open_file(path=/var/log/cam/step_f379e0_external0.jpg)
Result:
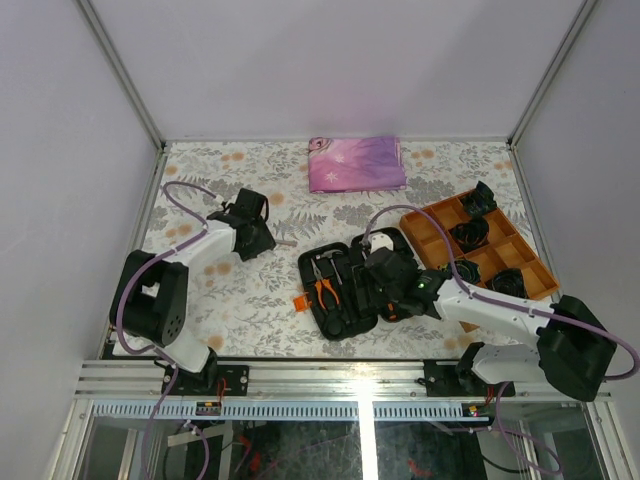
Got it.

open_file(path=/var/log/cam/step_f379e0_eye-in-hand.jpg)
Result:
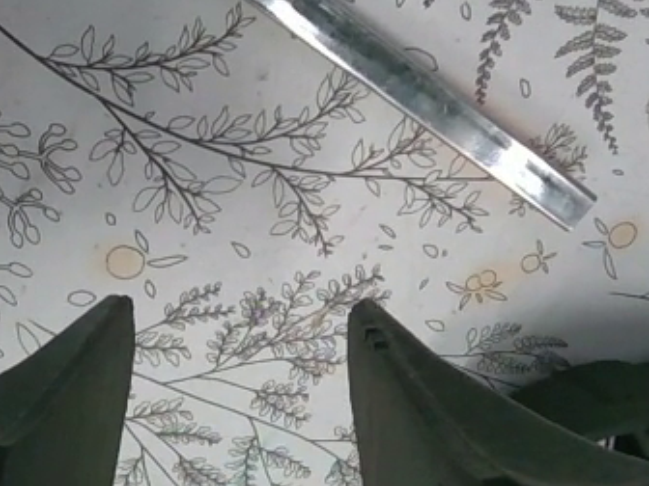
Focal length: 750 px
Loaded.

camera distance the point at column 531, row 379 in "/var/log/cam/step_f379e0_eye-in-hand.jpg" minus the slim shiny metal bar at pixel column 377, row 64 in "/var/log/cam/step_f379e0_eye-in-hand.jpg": 2.4 inches.
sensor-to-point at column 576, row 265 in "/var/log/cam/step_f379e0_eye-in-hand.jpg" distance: 8.4 inches.
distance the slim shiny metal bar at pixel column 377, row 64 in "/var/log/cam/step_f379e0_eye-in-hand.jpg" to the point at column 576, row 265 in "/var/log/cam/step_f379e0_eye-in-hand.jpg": 3.4 inches.
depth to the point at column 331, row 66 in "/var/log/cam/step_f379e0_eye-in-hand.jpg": 6.5 inches.
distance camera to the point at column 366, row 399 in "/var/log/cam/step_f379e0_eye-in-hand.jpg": 4.9 inches.
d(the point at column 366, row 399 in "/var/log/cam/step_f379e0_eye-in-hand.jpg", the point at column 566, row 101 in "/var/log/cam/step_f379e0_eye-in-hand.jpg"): 4.0 inches.
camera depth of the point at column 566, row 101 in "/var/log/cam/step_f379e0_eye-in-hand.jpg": 7.4 inches.
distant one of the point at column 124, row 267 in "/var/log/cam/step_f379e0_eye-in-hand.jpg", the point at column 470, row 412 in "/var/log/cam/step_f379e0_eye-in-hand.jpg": The point at column 124, row 267 in "/var/log/cam/step_f379e0_eye-in-hand.jpg".
